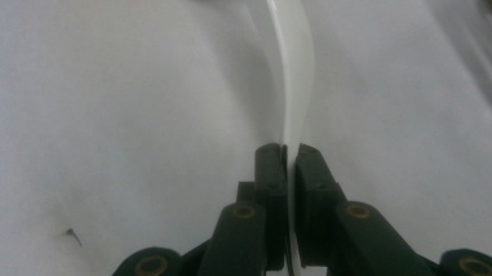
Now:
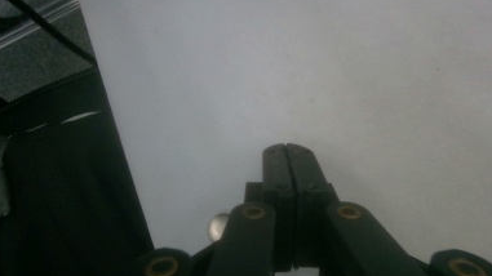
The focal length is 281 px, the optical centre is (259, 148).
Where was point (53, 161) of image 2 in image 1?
out of view
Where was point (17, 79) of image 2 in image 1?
out of view
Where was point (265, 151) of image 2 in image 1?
moved
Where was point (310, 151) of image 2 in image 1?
moved
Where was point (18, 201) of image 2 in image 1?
out of view
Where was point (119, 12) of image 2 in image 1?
out of view
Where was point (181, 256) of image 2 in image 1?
on the gripper
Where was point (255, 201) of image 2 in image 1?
on the gripper
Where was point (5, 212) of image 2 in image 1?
out of view
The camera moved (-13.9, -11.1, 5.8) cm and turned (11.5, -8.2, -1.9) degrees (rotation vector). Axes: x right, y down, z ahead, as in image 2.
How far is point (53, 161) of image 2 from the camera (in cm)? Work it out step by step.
Match in image 1: out of view, so can't triangulate
Estimated depth ≈ 18.8 cm
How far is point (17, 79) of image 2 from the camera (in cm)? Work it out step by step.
Match in image 1: out of view, so can't triangulate
Estimated depth ≈ 86.6 cm
